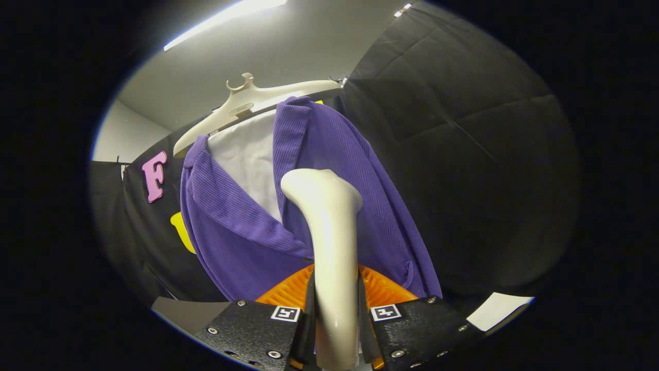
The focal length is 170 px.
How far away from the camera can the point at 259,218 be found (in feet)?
0.646

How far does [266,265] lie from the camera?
208mm

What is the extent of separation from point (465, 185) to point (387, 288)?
0.568m

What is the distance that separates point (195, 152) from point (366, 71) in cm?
95.5

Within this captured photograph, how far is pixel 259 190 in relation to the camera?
224mm

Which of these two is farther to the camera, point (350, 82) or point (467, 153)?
point (350, 82)

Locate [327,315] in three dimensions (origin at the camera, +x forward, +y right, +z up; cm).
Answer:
(8.1, -0.4, -9.1)

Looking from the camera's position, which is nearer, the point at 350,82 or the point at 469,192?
the point at 469,192

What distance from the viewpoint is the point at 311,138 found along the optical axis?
22.2cm

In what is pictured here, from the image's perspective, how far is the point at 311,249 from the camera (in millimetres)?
201

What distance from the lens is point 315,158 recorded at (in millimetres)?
222

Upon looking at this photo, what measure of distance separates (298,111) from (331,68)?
277.4cm

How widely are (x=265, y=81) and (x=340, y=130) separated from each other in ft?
8.524

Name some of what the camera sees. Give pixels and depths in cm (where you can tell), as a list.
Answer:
- cream garment steamer [329,247]: 10.8 cm
- purple jacket [337,148]: 22.1 cm
- cream hanger [257,100]

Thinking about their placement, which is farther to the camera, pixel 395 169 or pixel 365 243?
pixel 395 169

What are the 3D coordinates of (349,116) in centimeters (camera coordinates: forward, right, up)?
(105.7, 11.2, 60.4)

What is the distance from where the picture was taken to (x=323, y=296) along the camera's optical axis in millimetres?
91

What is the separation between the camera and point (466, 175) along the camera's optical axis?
17.42 inches
